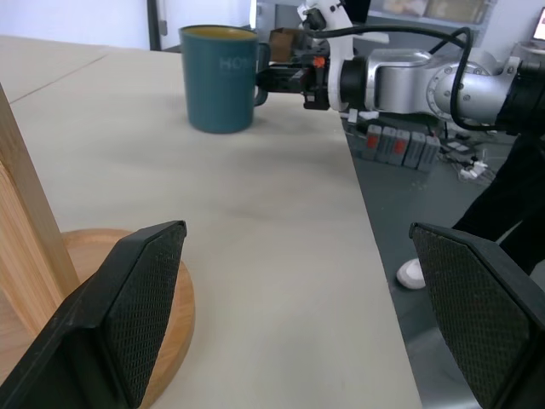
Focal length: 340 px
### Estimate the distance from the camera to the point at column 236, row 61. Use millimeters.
332 millimetres

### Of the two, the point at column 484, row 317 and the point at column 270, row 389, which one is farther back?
the point at column 270, row 389

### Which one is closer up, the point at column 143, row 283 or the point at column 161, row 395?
the point at column 143, row 283

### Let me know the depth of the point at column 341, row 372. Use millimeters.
169 millimetres

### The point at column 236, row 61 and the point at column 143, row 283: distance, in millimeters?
305 millimetres

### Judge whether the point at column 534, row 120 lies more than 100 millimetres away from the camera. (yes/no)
yes

